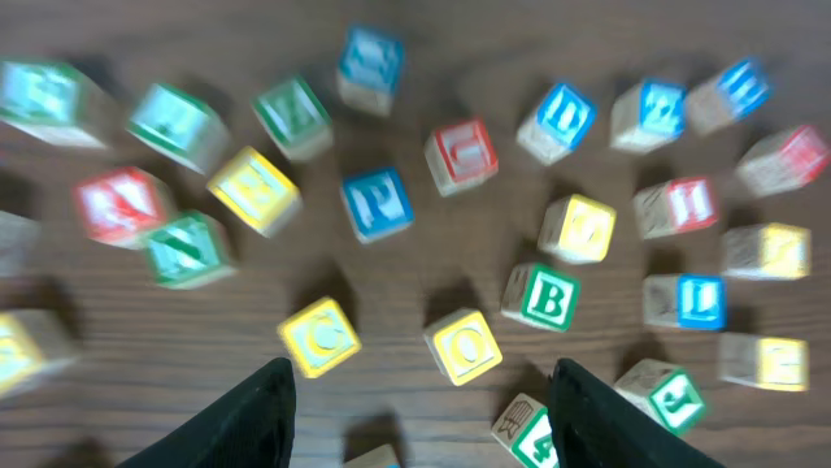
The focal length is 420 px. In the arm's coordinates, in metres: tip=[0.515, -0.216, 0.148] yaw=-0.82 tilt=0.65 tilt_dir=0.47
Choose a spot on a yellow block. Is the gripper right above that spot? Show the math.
Yellow block: pixel (462, 339)
Spot straight below the gripper: (362, 334)
Gap right in the picture ≈ 0.051 m
Gap up in the picture ≈ -0.001 m
Picture right, in the arm's axes = (cos(yaw), sin(yaw)) = (cos(-0.82), sin(-0.82)) = (0.682, -0.731)
Picture up, in the arm's axes = (-sin(yaw), cos(yaw)) = (0.731, 0.682)
Move = gap right × picture right + gap up × picture up = 0.051 × (0.682, -0.731) + (-0.001) × (0.731, 0.682) = (0.034, -0.038) m
New position = tip + move = (0.515, -0.216) + (0.034, -0.038) = (0.549, -0.254) m
Length of the move = √(0.034² + (-0.038)²) = 0.051 m
Lined up (within 0.02 m)? 0.051 ≥ 0.02, so no
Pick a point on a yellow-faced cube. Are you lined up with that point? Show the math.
Yellow-faced cube: pixel (318, 336)
Spot straight below the gripper: (362, 334)
Gap right in the picture ≈ -0.023 m
Gap up in the picture ≈ 0.001 m
Picture right, in the arm's axes = (cos(yaw), sin(yaw)) = (cos(-0.82), sin(-0.82)) = (0.682, -0.731)
Picture up, in the arm's axes = (-sin(yaw), cos(yaw)) = (0.731, 0.682)
Move = gap right × picture right + gap up × picture up = -0.023 × (0.682, -0.731) + 0.001 × (0.731, 0.682) = (-0.015, 0.017) m
New position = tip + move = (0.515, -0.216) + (-0.015, 0.017) = (0.500, -0.199) m
Length of the move = √((-0.015)² + 0.017²) = 0.023 m
Lined up (within 0.02 m)? 0.023 ≥ 0.02, so no
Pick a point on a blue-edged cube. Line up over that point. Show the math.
Blue-edged cube: pixel (379, 209)
Spot straight below the gripper: (362, 334)
Gap right in the picture ≈ 0.005 m
Gap up in the picture ≈ 0.067 m
Picture right, in the arm's axes = (cos(yaw), sin(yaw)) = (cos(-0.82), sin(-0.82)) = (0.682, -0.731)
Picture up, in the arm's axes = (-sin(yaw), cos(yaw)) = (0.731, 0.682)
Move = gap right × picture right + gap up × picture up = 0.005 × (0.682, -0.731) + 0.067 × (0.731, 0.682) = (0.052, 0.042) m
New position = tip + move = (0.515, -0.216) + (0.052, 0.042) = (0.567, -0.174) m
Length of the move = √(0.052² + 0.042²) = 0.067 m
Lined up already (within 0.02 m)? 0.067 ≥ 0.02, so no
